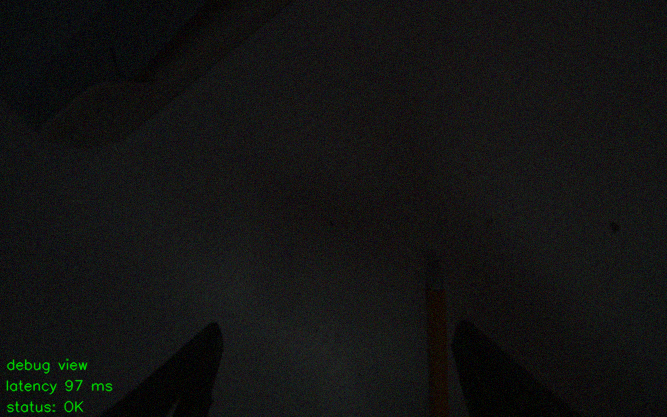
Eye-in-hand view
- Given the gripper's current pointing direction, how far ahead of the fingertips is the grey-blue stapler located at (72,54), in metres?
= 0.041
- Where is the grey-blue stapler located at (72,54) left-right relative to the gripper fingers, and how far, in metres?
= left by 0.097
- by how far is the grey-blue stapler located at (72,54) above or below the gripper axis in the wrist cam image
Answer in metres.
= up by 0.096
